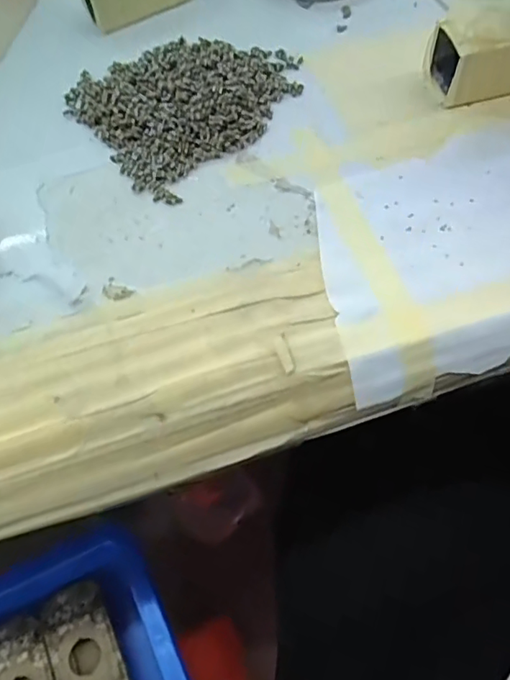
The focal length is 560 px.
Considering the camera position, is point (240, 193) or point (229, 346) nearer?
point (229, 346)

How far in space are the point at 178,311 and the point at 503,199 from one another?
0.163 meters

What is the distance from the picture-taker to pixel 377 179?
0.916ft

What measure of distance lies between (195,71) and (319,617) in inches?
13.31

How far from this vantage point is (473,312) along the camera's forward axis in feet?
0.783

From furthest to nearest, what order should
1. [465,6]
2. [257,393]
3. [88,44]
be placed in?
[88,44] → [465,6] → [257,393]

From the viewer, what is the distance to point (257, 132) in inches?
11.63

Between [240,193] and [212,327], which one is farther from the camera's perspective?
[240,193]

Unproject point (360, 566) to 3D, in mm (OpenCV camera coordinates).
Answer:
(67, 144, 362)

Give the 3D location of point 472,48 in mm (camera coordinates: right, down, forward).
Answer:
(105, -141, 271)

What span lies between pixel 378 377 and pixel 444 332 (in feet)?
0.109

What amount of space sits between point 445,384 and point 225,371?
0.100 metres

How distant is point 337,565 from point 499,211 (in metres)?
0.238

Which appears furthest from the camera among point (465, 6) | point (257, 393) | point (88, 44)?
point (88, 44)

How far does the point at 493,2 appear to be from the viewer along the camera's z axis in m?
0.281

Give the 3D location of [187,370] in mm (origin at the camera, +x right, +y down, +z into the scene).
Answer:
(-27, 12, 227)

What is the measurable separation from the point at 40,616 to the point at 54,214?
337mm

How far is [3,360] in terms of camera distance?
239mm

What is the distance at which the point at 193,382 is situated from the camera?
0.225m

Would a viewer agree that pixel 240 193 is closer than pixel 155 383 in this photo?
No

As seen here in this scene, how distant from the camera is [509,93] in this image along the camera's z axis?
0.299 m

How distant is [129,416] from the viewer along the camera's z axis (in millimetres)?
222

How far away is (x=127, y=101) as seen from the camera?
30.1 centimetres
